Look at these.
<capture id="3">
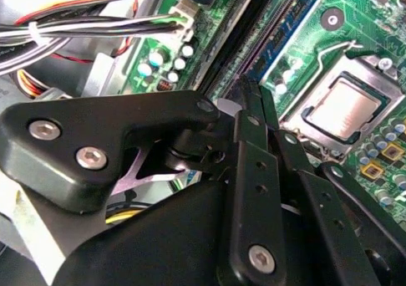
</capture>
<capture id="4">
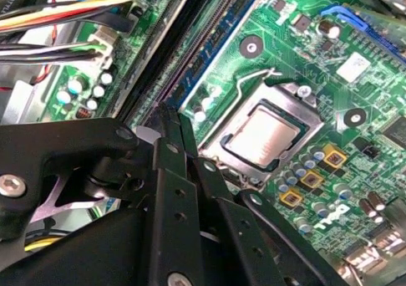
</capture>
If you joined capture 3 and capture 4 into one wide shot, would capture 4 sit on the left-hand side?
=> No
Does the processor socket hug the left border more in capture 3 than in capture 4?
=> No
